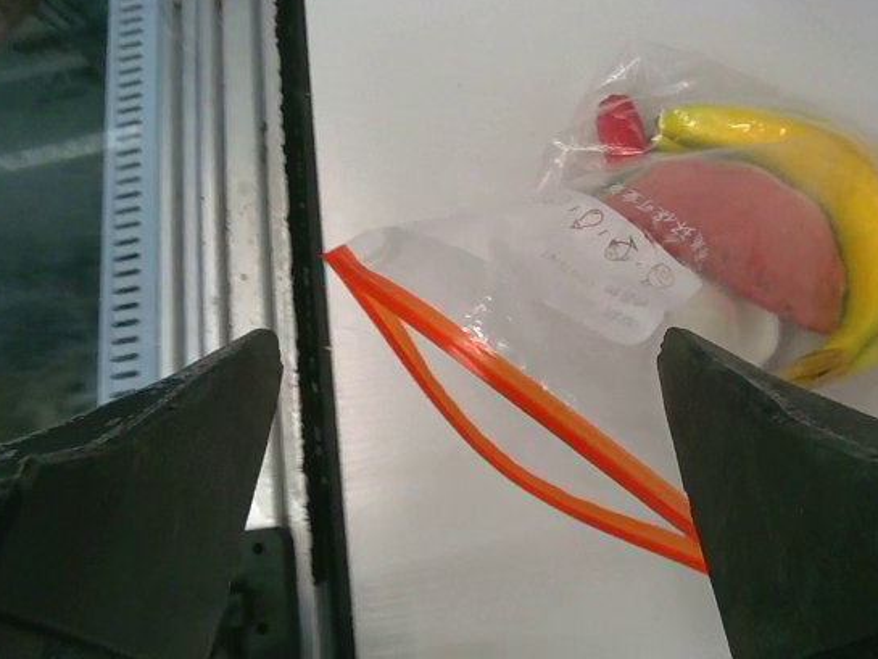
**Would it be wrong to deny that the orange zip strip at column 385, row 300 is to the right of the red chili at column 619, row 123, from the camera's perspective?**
no

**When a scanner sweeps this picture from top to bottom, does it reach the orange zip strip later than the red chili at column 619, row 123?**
yes

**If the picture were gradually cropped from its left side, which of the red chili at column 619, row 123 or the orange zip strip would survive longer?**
the red chili

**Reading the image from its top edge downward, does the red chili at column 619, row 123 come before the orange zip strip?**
yes

